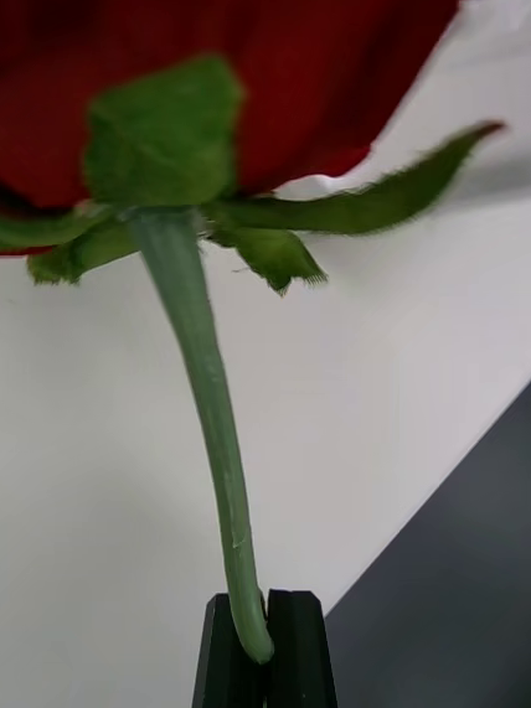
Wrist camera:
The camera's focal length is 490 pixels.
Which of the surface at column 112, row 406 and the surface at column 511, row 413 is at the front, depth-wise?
the surface at column 112, row 406
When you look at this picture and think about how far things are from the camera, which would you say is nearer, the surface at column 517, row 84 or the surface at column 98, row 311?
the surface at column 98, row 311
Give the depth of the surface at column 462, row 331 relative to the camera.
about 28.4 cm
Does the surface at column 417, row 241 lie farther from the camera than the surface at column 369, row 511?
nope
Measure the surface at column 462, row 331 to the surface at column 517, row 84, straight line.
about 12.8 cm
